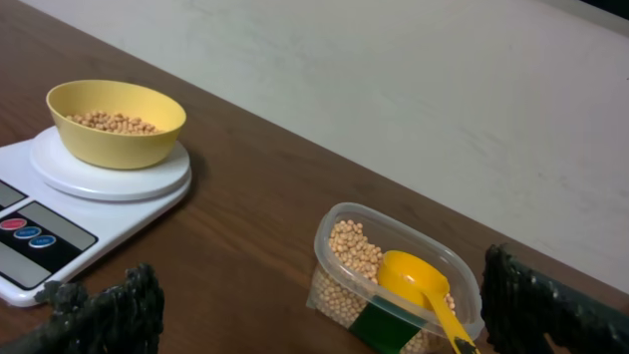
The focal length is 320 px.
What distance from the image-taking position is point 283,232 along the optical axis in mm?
379

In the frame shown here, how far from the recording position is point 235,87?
0.63 metres

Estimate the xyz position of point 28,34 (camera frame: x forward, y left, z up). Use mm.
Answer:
(570, 513, 256)

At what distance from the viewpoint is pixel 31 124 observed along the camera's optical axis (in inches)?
14.79

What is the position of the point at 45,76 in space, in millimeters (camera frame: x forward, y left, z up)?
(473, 401, 150)

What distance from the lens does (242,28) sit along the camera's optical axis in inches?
22.91

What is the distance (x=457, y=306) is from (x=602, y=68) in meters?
0.44

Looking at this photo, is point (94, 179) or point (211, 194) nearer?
point (94, 179)

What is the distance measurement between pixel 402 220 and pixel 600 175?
0.34 metres

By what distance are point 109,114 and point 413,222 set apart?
43.5 centimetres

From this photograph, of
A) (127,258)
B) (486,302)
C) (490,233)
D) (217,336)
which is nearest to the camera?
(486,302)

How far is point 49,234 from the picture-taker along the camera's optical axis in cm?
24.6

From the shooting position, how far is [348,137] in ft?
2.00

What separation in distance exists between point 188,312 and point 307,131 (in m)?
0.43

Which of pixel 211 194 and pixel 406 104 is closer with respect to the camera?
pixel 211 194

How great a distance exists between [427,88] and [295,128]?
0.25 m

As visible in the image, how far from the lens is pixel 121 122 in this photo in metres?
0.34

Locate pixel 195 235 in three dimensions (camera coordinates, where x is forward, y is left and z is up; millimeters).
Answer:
(327, 120, -60)

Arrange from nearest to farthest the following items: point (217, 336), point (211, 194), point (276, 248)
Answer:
point (217, 336), point (276, 248), point (211, 194)

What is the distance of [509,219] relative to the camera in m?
0.59

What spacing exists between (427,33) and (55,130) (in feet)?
1.67

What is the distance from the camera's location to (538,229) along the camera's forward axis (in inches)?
23.16

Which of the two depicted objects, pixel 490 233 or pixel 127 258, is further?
pixel 490 233
